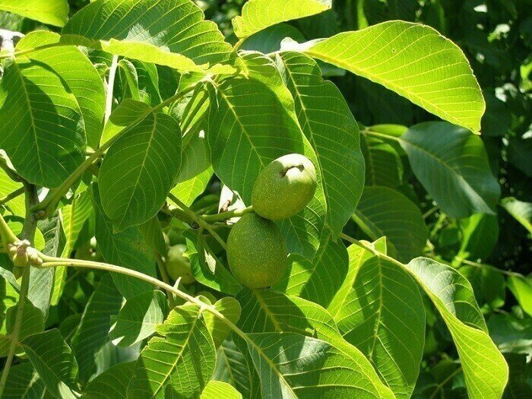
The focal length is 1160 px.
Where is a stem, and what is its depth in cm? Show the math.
Position in the image: (145, 278)
Edges: (40, 254), (256, 345)
Size in pixels = sqrt((256 - 40)**2 + (345 - 254)**2) = 234 px
Actual size ~ 13.8 cm
Depth = focal length * actual size / size in pixels = 1160 * 13.8 / 234 = 68.4 cm
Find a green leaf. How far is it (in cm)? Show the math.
Position in the image: (408, 68)
Edges: (291, 43), (482, 98)
Size in pixels = sqrt((482 - 291)**2 + (98 - 43)**2) = 199 px
Actual size ~ 12.1 cm
Depth = focal length * actual size / size in pixels = 1160 * 12.1 / 199 = 70.5 cm
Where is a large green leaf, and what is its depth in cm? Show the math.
Position in the image: (317, 208)
Edges: (264, 55), (314, 255)
Size in pixels = sqrt((314 - 264)**2 + (255 - 55)**2) = 206 px
Actual size ~ 13.0 cm
Depth = focal length * actual size / size in pixels = 1160 * 13.0 / 206 = 73.2 cm
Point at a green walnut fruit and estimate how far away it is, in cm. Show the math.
Position in the image: (256, 251)
Edges: (248, 213), (264, 287)
Size in pixels = sqrt((264 - 248)**2 + (287 - 213)**2) = 76 px
Actual size ~ 4.6 cm
Depth = focal length * actual size / size in pixels = 1160 * 4.6 / 76 = 70.2 cm
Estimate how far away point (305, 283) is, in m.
0.802
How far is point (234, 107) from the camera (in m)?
0.733
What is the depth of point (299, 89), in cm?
74.6
